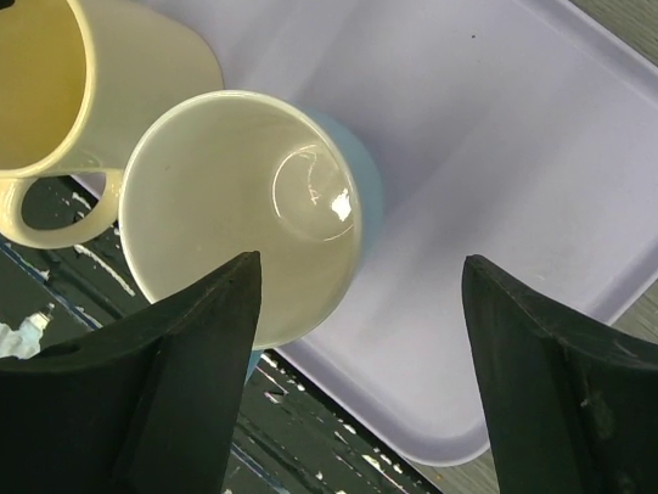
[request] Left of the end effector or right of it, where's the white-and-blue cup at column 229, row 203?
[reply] Left.
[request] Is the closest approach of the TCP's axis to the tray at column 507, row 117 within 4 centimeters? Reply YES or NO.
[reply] NO.
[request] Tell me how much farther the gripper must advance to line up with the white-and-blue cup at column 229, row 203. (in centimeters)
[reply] 5.4 centimeters.
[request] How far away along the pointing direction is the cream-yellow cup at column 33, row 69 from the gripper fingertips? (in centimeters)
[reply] 9.7 centimeters.
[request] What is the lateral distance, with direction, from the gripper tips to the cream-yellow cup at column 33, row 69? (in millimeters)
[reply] Left 144 millimeters.
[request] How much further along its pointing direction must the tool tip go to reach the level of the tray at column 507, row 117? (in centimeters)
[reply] 9.7 centimeters.
